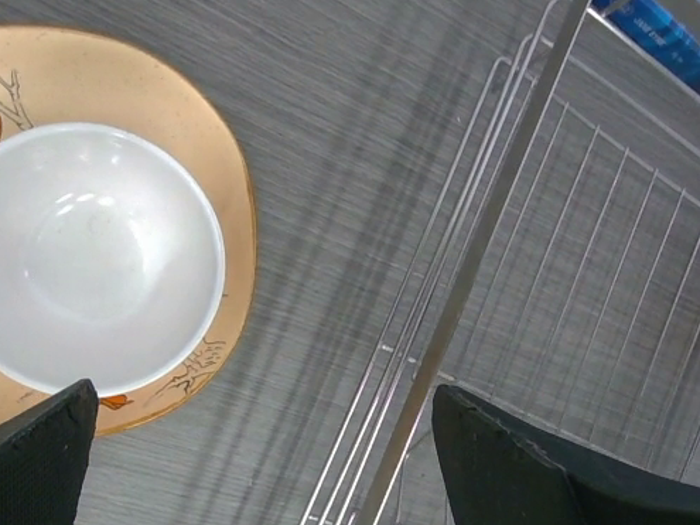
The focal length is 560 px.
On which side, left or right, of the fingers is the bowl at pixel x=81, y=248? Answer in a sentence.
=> The bowl lies to the gripper's left.
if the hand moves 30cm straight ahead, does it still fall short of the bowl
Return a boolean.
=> False
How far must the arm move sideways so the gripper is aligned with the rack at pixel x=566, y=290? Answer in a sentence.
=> The sideways correction needed to align the end effector with the rack is 20.7cm right.
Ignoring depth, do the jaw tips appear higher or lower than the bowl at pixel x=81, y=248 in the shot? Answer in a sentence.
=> In the shot, the jaw tips appear lower than the bowl at pixel x=81, y=248.
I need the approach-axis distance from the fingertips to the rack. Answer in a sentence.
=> The along-axis distance from the fingertips to the rack works out to 18.9cm.
